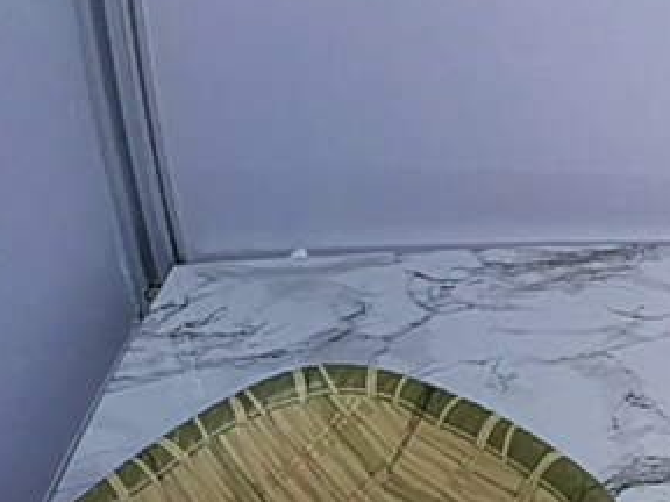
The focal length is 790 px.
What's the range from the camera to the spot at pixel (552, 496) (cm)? Around 23.5 centimeters.
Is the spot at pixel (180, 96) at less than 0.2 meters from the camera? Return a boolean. False
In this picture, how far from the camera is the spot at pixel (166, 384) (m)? That's 0.371 meters.
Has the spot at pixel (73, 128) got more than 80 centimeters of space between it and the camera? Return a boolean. False
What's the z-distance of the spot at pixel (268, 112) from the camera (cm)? It's 46.5 centimeters away.
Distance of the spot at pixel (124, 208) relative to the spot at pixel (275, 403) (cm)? Roughly 23.4 centimeters in a straight line.
